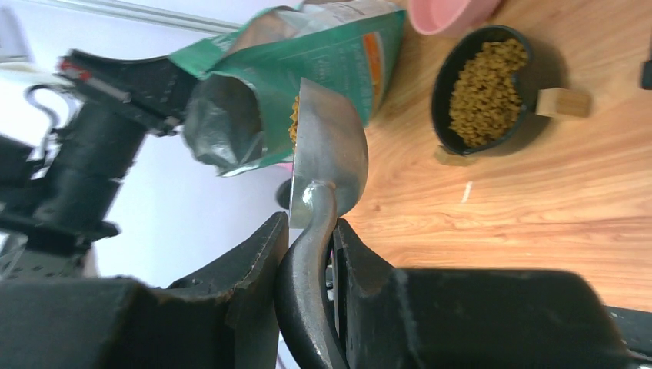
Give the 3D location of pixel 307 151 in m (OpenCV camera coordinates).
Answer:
(-0.007, -0.015, 0.156)

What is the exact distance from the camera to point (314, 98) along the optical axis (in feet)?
0.558

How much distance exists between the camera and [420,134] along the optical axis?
485mm

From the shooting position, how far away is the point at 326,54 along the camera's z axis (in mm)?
387

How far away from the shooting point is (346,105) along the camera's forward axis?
179 millimetres

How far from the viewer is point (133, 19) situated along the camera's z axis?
34.39 inches

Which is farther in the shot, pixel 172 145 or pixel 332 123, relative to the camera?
pixel 172 145

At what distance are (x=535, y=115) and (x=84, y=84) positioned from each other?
14.91 inches

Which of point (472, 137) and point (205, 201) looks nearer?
point (472, 137)

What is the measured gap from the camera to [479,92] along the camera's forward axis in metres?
0.327

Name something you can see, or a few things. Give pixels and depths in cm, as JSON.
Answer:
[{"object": "black bowl", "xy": [440, 95], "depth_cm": 38.0}]

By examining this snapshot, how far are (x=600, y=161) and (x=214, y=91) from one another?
1.165 feet

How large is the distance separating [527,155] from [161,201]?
0.795 metres

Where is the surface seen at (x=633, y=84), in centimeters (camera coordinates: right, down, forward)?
(23.7, -7.4, 24.9)

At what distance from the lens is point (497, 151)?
31.2cm

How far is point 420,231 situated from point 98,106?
413 millimetres

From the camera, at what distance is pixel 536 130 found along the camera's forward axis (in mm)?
298

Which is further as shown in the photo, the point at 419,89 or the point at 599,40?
the point at 419,89
